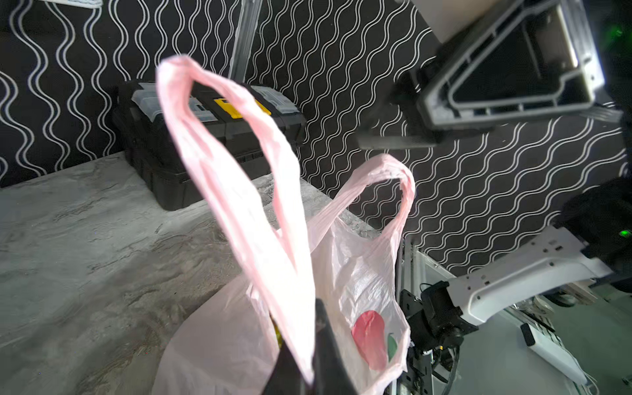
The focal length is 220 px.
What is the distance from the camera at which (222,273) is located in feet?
1.355

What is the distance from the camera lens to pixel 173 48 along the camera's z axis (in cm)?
51.7

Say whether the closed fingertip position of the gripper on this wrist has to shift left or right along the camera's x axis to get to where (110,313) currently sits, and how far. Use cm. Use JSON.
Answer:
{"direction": "left", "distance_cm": 28.0}

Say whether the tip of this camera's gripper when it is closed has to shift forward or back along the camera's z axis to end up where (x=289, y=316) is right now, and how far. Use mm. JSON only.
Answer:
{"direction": "back", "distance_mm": 21}

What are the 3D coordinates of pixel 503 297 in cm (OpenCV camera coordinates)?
(30.1, 16.1, 34.5)

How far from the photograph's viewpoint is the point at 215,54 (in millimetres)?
631

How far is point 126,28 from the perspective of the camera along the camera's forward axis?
0.418 meters

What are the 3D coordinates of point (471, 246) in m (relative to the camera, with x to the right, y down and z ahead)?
(0.476, 0.163, 0.656)

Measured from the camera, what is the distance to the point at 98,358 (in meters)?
0.276

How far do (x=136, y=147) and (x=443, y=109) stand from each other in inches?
19.03

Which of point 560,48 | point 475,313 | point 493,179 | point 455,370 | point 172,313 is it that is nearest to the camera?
point 560,48

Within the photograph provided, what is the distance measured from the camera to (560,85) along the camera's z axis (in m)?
0.118

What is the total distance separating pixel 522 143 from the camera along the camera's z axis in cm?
51.0

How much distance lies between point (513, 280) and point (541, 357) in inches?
21.80

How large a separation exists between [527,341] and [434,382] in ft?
1.419

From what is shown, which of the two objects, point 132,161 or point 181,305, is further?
point 132,161

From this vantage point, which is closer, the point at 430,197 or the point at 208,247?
the point at 208,247

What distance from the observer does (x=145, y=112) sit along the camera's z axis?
37.2cm

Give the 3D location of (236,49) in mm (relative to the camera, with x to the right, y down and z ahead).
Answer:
(-231, -399, 683)

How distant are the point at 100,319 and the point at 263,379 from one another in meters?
0.234

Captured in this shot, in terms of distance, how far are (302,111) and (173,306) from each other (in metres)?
0.572

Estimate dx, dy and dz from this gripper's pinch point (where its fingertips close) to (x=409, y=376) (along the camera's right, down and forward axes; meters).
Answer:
(0.187, 0.285, 0.324)

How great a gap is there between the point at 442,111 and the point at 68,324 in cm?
46.4

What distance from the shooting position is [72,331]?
28.2cm

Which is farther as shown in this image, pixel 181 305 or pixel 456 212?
pixel 456 212

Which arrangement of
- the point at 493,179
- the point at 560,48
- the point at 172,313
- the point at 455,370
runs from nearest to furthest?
the point at 560,48, the point at 172,313, the point at 455,370, the point at 493,179

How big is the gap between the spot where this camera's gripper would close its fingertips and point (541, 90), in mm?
163
